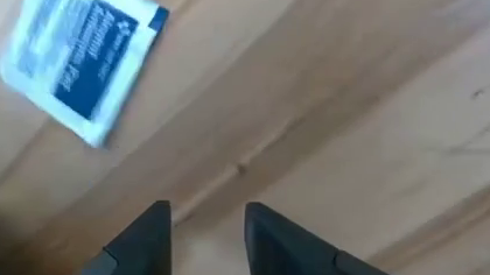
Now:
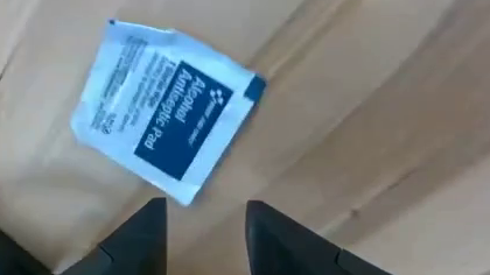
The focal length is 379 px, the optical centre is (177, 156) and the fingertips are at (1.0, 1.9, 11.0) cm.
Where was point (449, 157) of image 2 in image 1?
[329, 111]
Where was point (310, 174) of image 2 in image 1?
[205, 115]
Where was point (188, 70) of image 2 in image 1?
[101, 4]
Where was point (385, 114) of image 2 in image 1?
[272, 55]
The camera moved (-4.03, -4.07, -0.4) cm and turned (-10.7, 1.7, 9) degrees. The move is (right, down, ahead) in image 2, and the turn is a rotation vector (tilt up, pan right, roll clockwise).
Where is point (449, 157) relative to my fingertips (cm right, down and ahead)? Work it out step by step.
In image 1: (329, 111)
Lens distortion: small
Without the rotation = (329, 111) rotated by (10.7, -1.7, -9) degrees = (308, 14)
Parallax in y = 14 - 157 = -143 px
Pixels from centre = 14 - 156 = -142 px
Depth = (focal length * move down - pixels from centre * move ahead) / parallax = (379 * (-4.07) - (-142) * (-0.4)) / (-143) = (-1542.53 - 56.8) / (-143) = -1599.33 / (-143) = 11.2 cm
Right of the camera = (x - centre x) * depth / focal length = (449 - 177) * 11.2 / 379 = 8.0 cm
Down from the camera = (y - centre y) * depth / focal length = (157 - 156) * 11.2 / 379 = 0.0 cm
Offset = (right, down, depth) - fingertips = (8.0, 0.0, 11.2) - (1.0, 1.9, 11.0) = (7.0, -1.9, 0.2) cm
Between the fingers? no
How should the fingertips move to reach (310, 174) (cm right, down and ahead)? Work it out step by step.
In image 1: (205, 115)
Lens distortion: small
Without the rotation = (205, 115) rotated by (10.7, -1.7, -9) degrees = (182, 38)
Parallax in y = 38 - 174 = -136 px
Pixels from centre = 38 - 156 = -118 px
Depth = (focal length * move down - pixels from centre * move ahead) / parallax = (379 * (-4.07) - (-118) * (-0.4)) / (-136) = (-1542.53 - 47.2) / (-136) = -1589.73 / (-136) = 11.7 cm
Right of the camera = (x - centre x) * depth / focal length = (310 - 177) * 11.7 / 379 = 4.1 cm
Down from the camera = (y - centre y) * depth / focal length = (174 - 156) * 11.7 / 379 = 0.6 cm
Offset = (right, down, depth) - fingertips = (4.1, 0.6, 11.7) - (1.0, 1.9, 11.0) = (3.1, -1.3, 0.7) cm
Between the fingers? maybe
